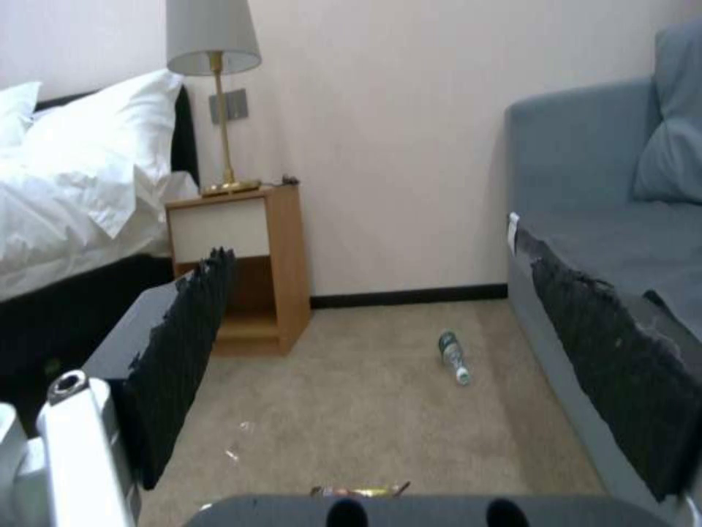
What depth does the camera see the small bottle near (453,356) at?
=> 102.8 centimetres
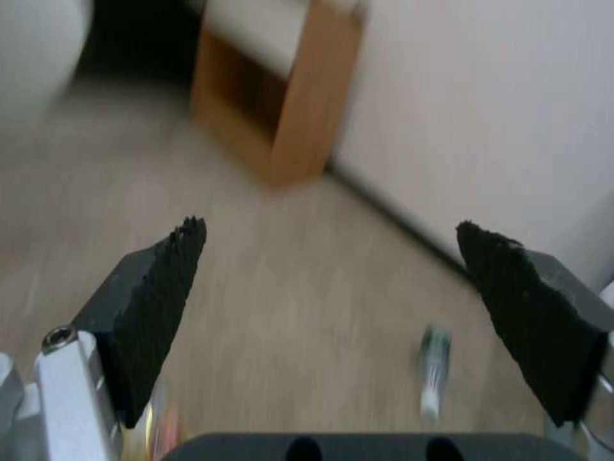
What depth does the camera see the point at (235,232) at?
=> 68.4 centimetres
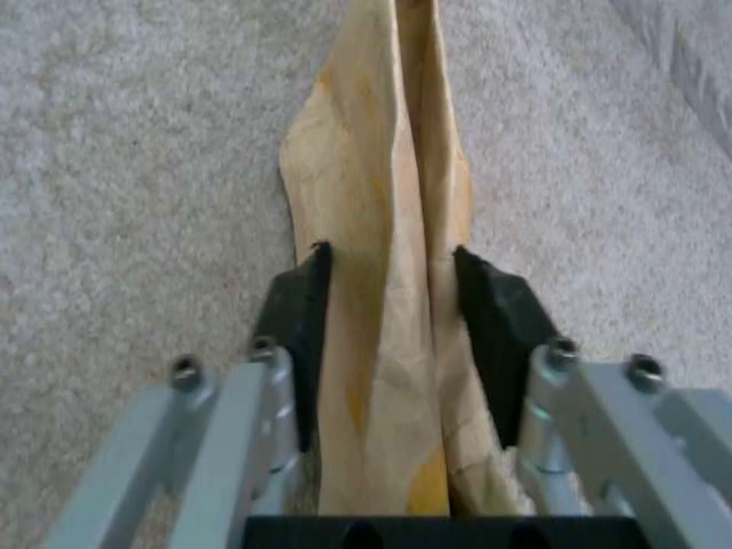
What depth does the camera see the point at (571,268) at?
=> 22.5 centimetres
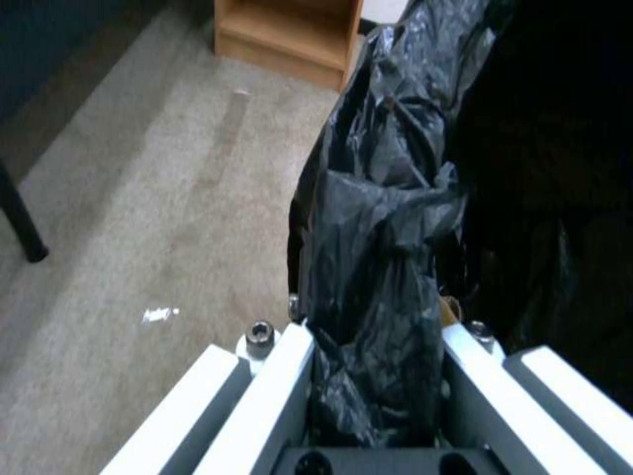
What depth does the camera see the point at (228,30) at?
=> 91.3 centimetres
